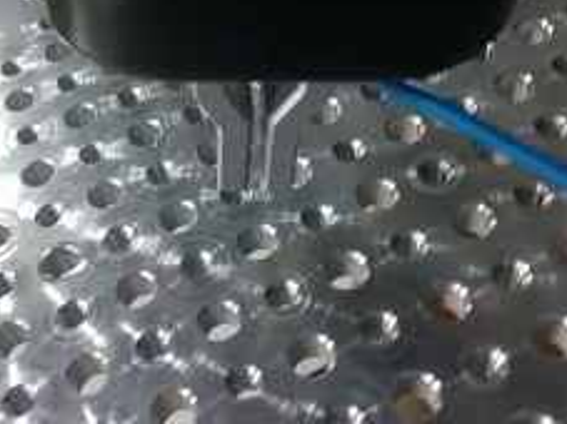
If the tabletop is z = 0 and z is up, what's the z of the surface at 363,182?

0.000 m.

